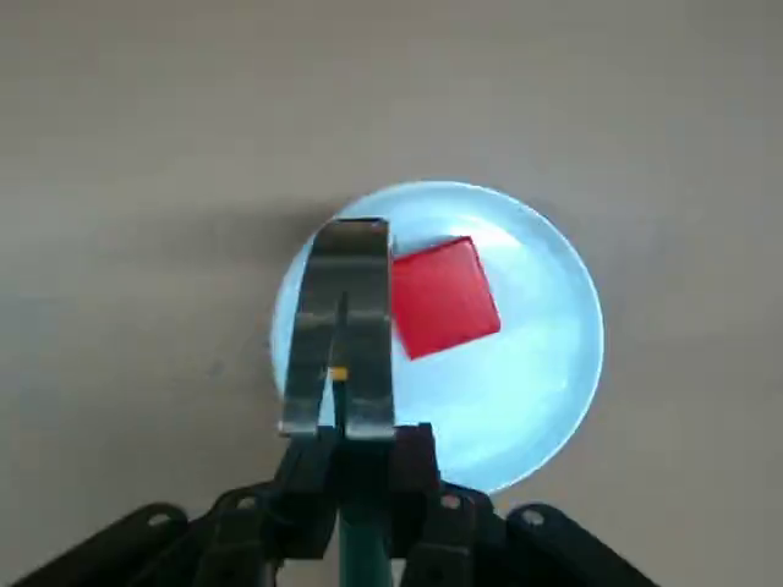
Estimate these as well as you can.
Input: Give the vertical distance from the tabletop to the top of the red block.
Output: about 2.1 inches
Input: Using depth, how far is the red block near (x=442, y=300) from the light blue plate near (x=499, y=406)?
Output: about 3.7 inches
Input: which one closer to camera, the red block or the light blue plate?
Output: the red block
